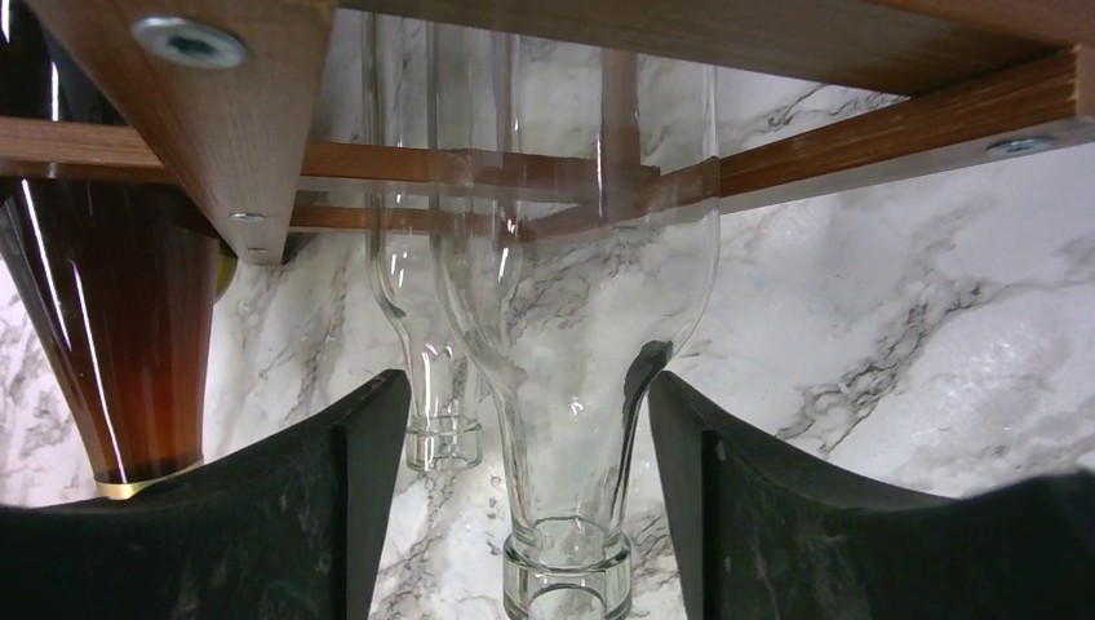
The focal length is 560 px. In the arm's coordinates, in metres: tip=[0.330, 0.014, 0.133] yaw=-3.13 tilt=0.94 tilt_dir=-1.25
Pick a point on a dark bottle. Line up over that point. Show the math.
Dark bottle: at (107, 244)
Going straight down, the gripper lands at: (640, 354)
Gap right in the image ≈ -0.118 m
Gap up in the image ≈ 0.040 m
Image right, in the arm's axes = (cos(yaw), sin(yaw)) = (cos(-3.13), sin(-3.13)) = (-1.000, -0.012)
Image up, in the arm's axes = (-sin(yaw), cos(yaw)) = (0.012, -1.000)
Move = gap right · image right + gap up · image up = -0.118 · (-1.000, -0.012) + 0.040 · (0.012, -1.000) = (0.118, -0.039) m
New position = tip + move = (0.330, 0.014) + (0.118, -0.039) = (0.448, -0.025) m
Length of the move = √(0.118² + (-0.039)²) = 0.124 m
Already lined up (within 0.02 m)? 0.124 ≥ 0.02, so no
